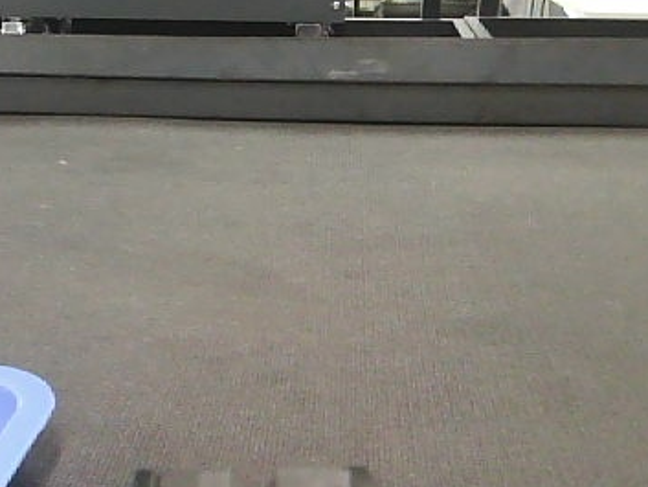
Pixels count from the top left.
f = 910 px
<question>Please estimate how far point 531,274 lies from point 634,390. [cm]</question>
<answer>14.1 cm.</answer>
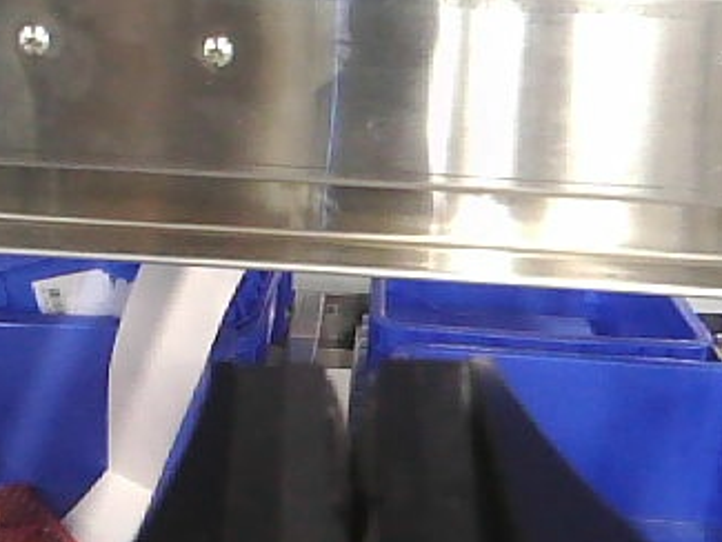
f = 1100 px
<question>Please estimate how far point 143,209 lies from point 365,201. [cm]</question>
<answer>7.2 cm.</answer>
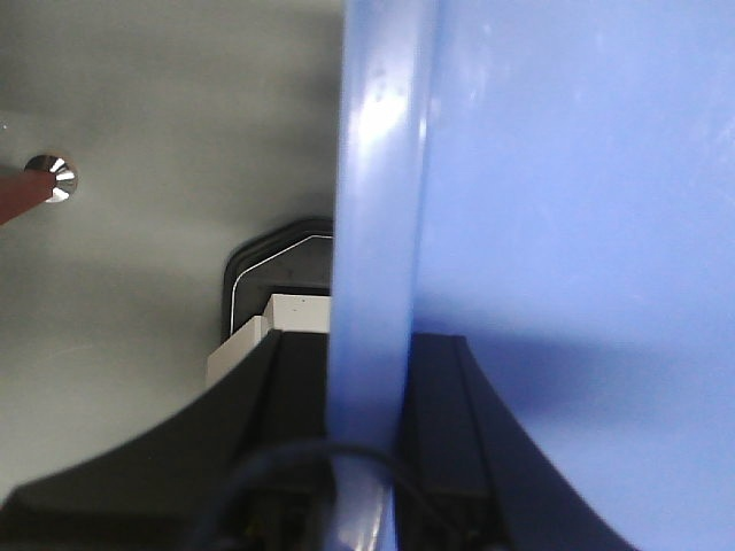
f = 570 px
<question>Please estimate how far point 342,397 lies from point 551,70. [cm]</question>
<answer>8.2 cm.</answer>
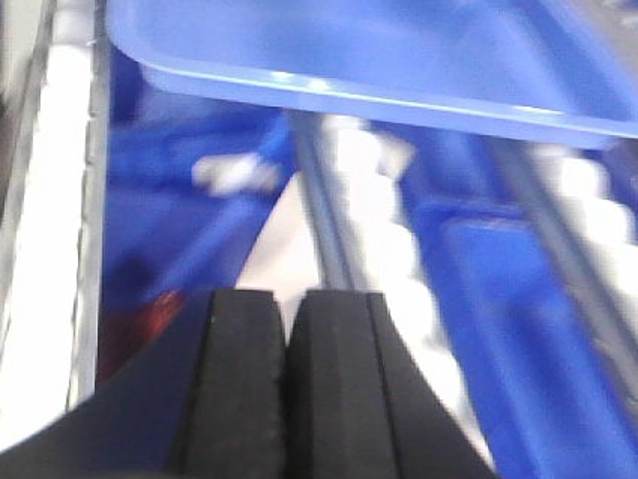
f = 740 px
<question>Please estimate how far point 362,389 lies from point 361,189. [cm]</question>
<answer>32.8 cm.</answer>
